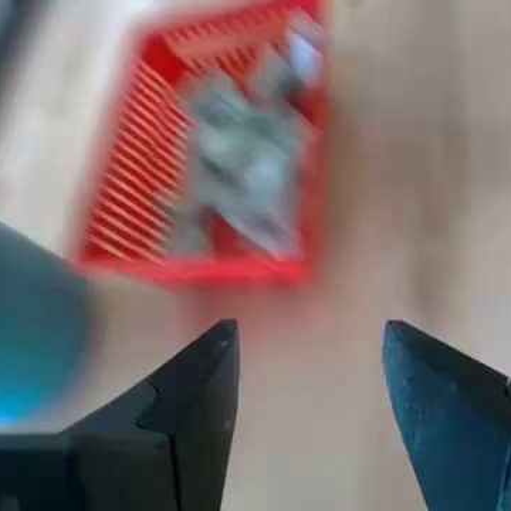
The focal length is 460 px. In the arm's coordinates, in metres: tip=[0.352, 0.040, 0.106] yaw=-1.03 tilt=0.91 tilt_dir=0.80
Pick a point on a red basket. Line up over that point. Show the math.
Red basket: pixel (202, 43)
Spot straight below the gripper: (368, 417)
Gap right in the image: about -0.066 m
Gap up in the image: about 0.198 m
Image right, in the arm's axes = (cos(yaw), sin(yaw)) = (cos(-1.03), sin(-1.03)) = (0.515, -0.857)
Image up, in the arm's axes = (-sin(yaw), cos(yaw)) = (0.857, 0.515)
Move = gap right * image right + gap up * image up = -0.066 * (0.515, -0.857) + 0.198 * (0.857, 0.515) = (0.136, 0.159) m
New position = tip + move = (0.352, 0.040) + (0.136, 0.159) = (0.488, 0.199) m
Length of the move = sqrt(0.136^2 + 0.159^2) = 0.209 m
Lined up before moving (within 0.02 m)? 0.209 >= 0.02, so no
